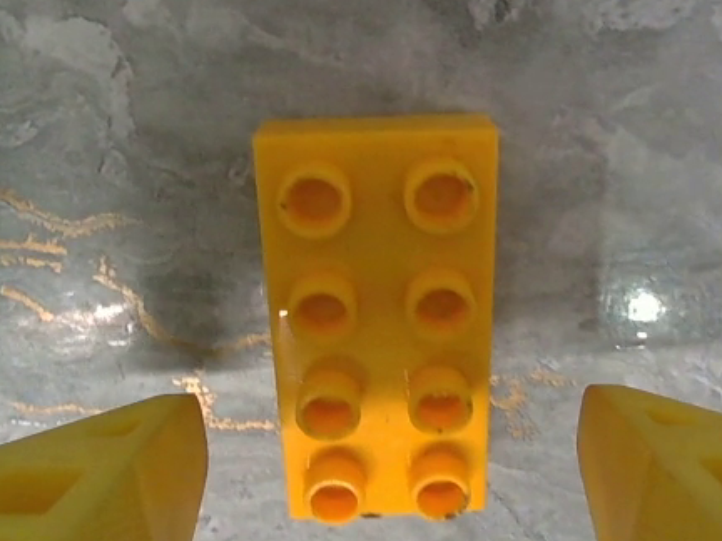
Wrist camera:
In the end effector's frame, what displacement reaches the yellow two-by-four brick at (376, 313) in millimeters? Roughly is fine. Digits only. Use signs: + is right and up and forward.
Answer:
(-2, 16, 5)
